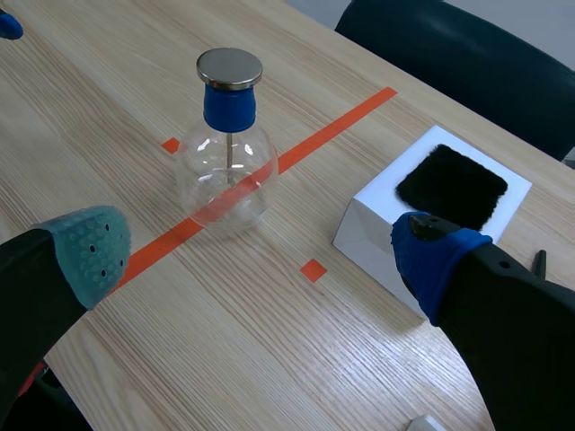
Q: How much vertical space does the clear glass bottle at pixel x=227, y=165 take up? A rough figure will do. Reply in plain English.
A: The clear glass bottle at pixel x=227, y=165 rises 156 mm from the tabletop.
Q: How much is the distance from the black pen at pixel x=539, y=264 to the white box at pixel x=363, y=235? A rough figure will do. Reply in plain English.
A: Between the black pen at pixel x=539, y=264 and the white box at pixel x=363, y=235, the distance is 212 mm.
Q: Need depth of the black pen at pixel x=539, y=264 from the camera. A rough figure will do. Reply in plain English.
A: The distance between the lens and the black pen at pixel x=539, y=264 is 372 mm.
